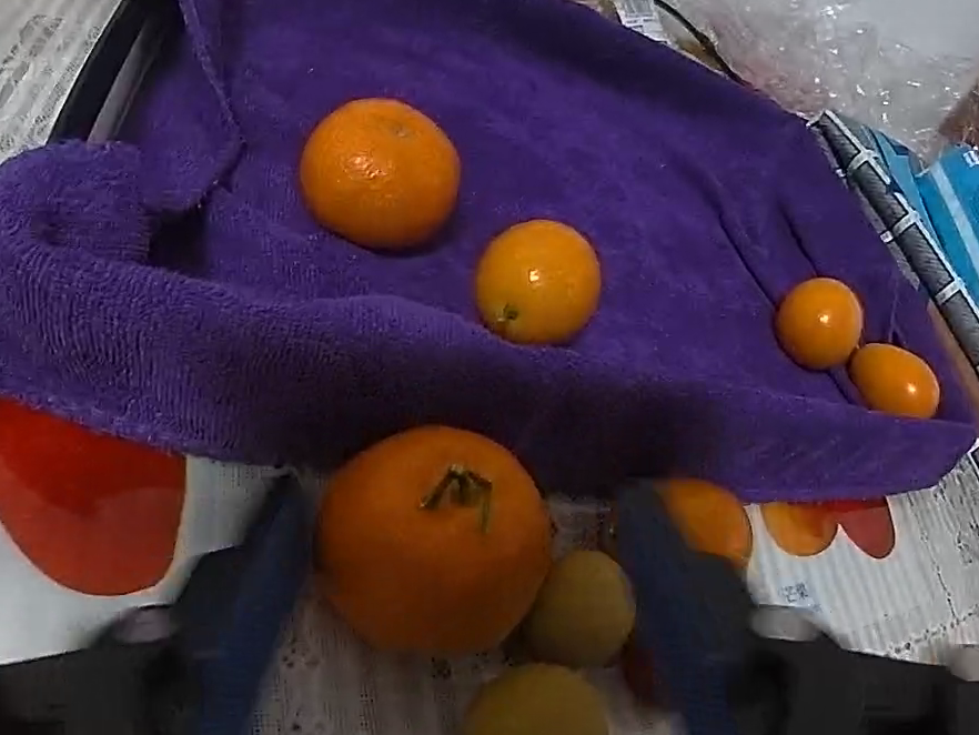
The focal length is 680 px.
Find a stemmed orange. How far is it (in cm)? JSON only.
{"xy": [433, 534], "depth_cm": 10.3}
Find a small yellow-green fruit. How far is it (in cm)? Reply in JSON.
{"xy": [579, 606], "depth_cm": 12.3}
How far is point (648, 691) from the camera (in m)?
0.13
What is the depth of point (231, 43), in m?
0.20
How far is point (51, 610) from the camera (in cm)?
9.5
